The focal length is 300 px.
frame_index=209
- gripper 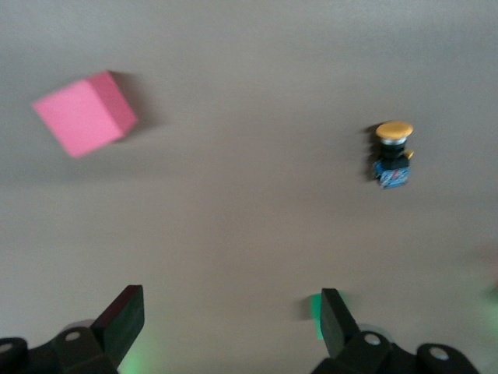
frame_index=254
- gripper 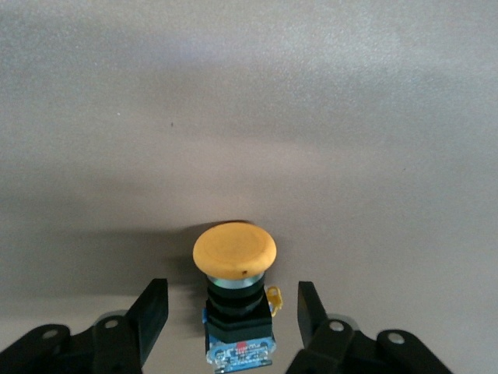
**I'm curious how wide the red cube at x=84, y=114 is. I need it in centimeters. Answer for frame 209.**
8.2

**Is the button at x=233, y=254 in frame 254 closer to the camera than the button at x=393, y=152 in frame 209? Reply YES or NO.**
YES

